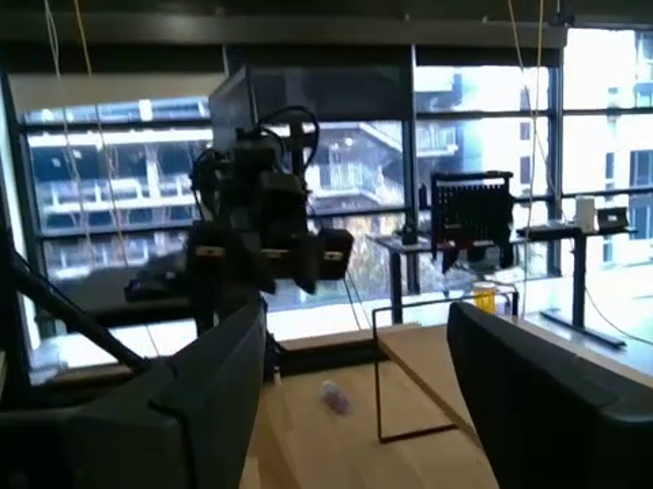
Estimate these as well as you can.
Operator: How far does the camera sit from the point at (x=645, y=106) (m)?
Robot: 4.20 meters
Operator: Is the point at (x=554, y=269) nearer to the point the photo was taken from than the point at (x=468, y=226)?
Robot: No
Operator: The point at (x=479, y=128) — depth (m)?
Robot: 3.86 meters
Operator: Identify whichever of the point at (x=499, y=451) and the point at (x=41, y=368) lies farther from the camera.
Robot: The point at (x=41, y=368)
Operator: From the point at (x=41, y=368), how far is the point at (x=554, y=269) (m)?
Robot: 3.88 meters
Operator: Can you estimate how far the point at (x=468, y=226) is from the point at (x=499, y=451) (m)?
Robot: 2.52 meters
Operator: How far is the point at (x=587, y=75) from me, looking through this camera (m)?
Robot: 4.07 meters
